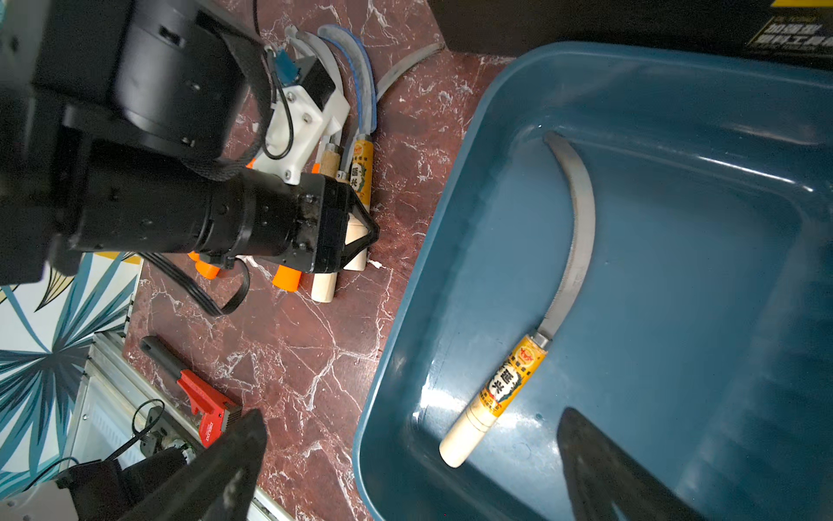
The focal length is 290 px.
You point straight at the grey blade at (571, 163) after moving 131mm to the right and 44mm up.
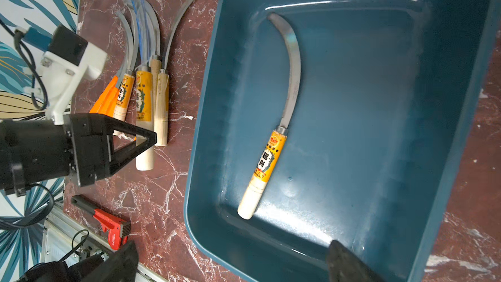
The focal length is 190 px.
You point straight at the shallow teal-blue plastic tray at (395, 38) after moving 188mm to the right and 90mm up.
